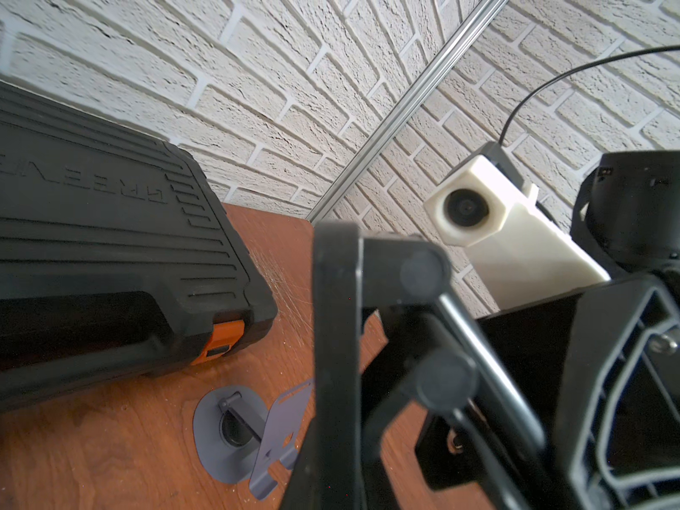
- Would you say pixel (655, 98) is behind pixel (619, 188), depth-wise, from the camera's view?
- yep
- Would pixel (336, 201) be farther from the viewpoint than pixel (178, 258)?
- yep
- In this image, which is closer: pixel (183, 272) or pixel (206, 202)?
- Pixel (183, 272) is nearer the lens.
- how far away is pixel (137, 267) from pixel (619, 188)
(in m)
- My estimate is 0.337 meters.
